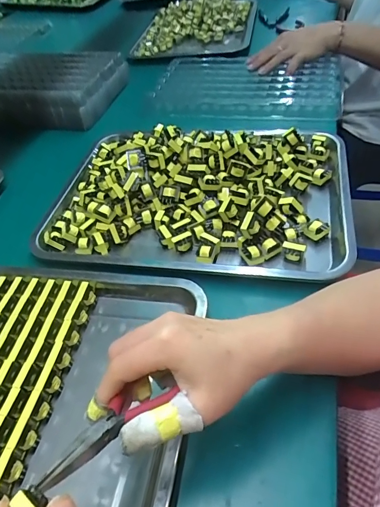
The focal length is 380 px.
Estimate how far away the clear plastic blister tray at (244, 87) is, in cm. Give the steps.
Opposite edges: (155, 87), (341, 87)
Physical span ≈ 35.7 cm
Span in the image = 341 − 155 = 186 px
Depth = focal length × physical span ÷ span in the image = 380 × 35.7 ÷ 186 = 72.9 cm
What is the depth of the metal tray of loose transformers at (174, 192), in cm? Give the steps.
Opposite edges: (38, 227), (357, 251)
Physical span ≈ 42.0 cm
Span in the image = √((357 − 38)² + (251 − 227)²) = 320 px
Depth = focal length × physical span ÷ span in the image = 380 × 42.0 ÷ 320 = 49.9 cm
